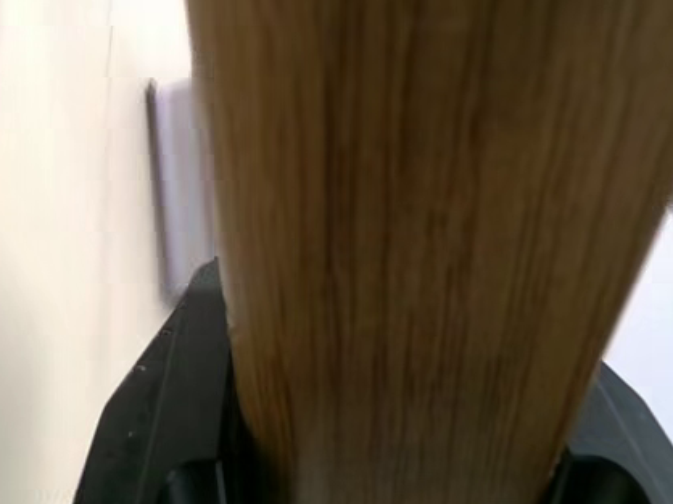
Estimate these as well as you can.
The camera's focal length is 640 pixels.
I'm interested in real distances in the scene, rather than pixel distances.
1. How far is it from point x=226, y=342 over to point x=152, y=433? Tell me briefly.
The distance from point x=226, y=342 to point x=152, y=433 is 1.3 cm.
2. Determine the distance from point x=107, y=433 to point x=173, y=359. Tell me briefly.
Point x=107, y=433 and point x=173, y=359 are 1.0 cm apart.
3. Camera distance of point x=152, y=433? Tell me briefly.
The z-distance from the camera to point x=152, y=433 is 6.0 cm.
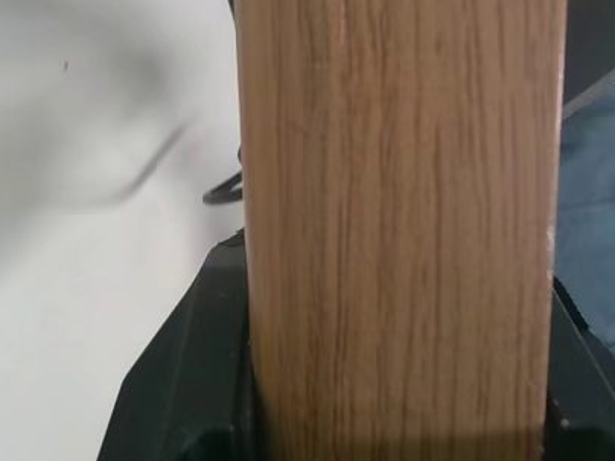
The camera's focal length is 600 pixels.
4. How far is it from point x=34, y=98 over to point x=510, y=449? Tell me briefly.
The distance from point x=34, y=98 to point x=510, y=449 is 30.0 cm.
5. Determine the distance from point x=84, y=149 to point x=334, y=145. Tell me briefly.
Point x=84, y=149 and point x=334, y=145 are 30.4 cm apart.
6. Camera distance of point x=227, y=350? Tell me briefly.
The z-distance from the camera to point x=227, y=350 is 6.7 cm.
